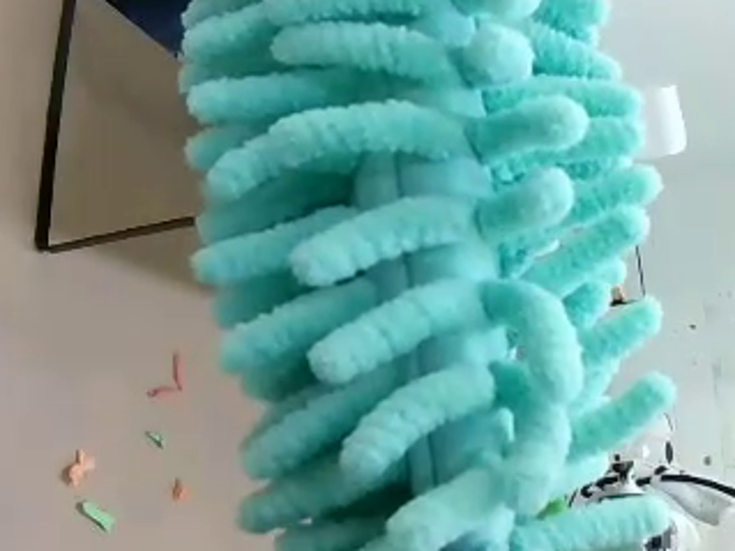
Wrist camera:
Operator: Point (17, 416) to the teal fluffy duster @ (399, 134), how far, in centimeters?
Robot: Roughly 45.2 cm in a straight line.
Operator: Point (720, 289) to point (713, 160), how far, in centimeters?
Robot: Roughly 64.5 cm in a straight line.
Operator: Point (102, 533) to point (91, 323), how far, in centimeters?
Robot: Roughly 14.7 cm in a straight line.
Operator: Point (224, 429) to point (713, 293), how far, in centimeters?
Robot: Roughly 351.2 cm in a straight line.
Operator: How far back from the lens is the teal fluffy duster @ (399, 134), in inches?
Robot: Close to 4.4 in.
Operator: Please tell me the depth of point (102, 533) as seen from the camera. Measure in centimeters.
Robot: Close to 54.5 cm.
